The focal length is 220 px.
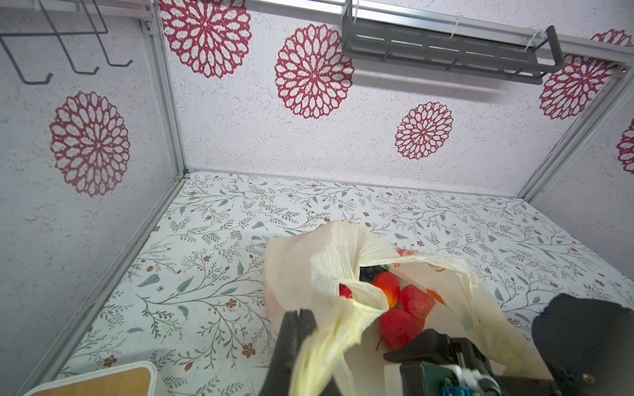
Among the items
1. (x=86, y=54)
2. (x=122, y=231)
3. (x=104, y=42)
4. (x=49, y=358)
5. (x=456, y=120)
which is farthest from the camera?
(x=456, y=120)

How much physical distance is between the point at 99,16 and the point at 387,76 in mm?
588

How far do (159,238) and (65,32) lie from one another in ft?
1.10

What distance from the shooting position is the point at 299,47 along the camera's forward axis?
53.7 cm

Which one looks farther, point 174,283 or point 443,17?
point 443,17

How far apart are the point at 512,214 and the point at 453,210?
0.19 m

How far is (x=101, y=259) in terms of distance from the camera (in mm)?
410

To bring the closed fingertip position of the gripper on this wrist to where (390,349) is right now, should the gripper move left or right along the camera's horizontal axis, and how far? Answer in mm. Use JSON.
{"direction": "right", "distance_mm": 127}

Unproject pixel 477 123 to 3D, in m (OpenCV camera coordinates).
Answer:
(0.532, -0.204, 0.668)

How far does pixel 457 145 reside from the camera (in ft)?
2.31

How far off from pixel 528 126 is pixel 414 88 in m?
0.41

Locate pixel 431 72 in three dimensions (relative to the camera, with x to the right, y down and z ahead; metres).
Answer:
(0.340, -0.304, 0.580)

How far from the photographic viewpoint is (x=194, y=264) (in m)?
0.41

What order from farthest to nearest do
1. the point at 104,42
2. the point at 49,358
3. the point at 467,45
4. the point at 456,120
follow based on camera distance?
1. the point at 456,120
2. the point at 467,45
3. the point at 104,42
4. the point at 49,358

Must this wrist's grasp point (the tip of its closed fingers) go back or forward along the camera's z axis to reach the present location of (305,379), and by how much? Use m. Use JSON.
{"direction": "back", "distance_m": 0.032}

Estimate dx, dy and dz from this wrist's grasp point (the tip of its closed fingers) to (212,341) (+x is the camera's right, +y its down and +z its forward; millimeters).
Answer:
(-130, 147, 226)

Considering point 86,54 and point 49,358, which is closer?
point 49,358

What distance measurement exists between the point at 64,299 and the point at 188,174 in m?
0.37

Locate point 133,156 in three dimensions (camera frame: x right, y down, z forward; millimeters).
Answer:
(-366, -80, 481)

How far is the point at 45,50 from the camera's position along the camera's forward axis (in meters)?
0.29

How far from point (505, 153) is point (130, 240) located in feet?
3.60

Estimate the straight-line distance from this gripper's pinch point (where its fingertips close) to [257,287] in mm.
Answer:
325

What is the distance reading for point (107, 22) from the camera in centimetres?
38.9

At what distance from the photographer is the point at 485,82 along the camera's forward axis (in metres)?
0.60

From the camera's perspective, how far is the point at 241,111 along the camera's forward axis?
61.1 cm

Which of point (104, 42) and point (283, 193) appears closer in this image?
point (104, 42)

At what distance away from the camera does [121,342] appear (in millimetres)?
305
